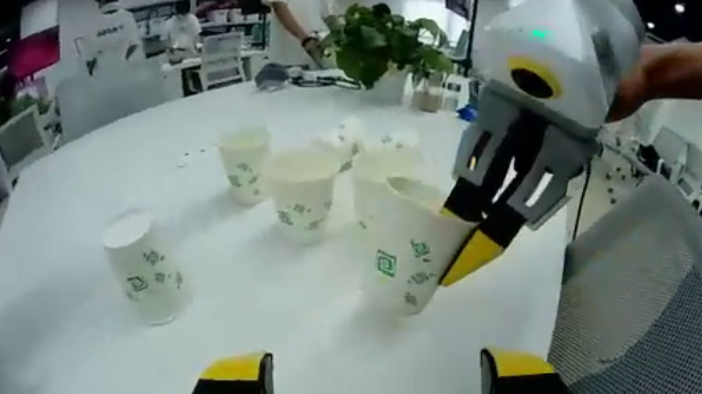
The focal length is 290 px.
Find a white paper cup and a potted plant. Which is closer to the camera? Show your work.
White paper cup: pixel (415, 242), depth ~ 17.7 cm
Potted plant: pixel (377, 46), depth ~ 67.8 cm
Depths: 17.7 < 67.8
Closer: white paper cup
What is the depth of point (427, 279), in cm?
19.1
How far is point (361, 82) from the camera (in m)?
0.795
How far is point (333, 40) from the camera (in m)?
0.750
